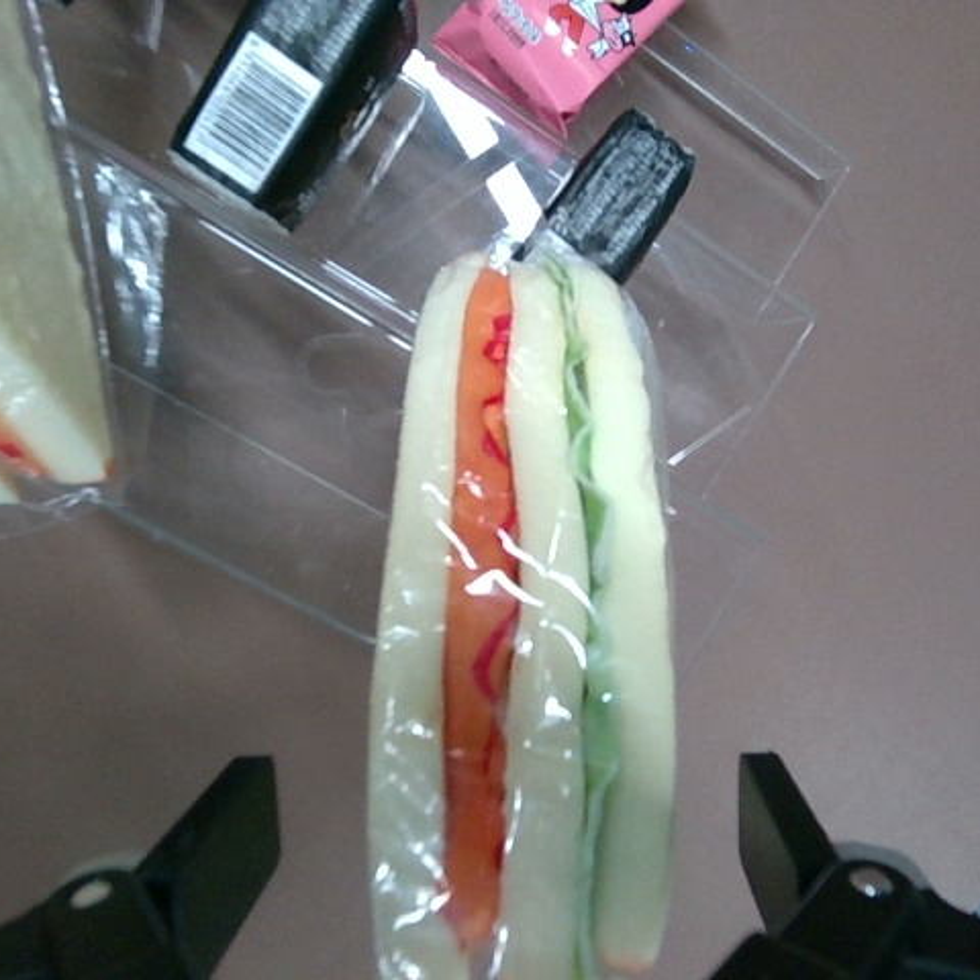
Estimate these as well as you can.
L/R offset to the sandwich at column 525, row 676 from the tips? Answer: 0.4 cm right.
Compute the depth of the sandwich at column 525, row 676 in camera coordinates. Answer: 12.7 cm.
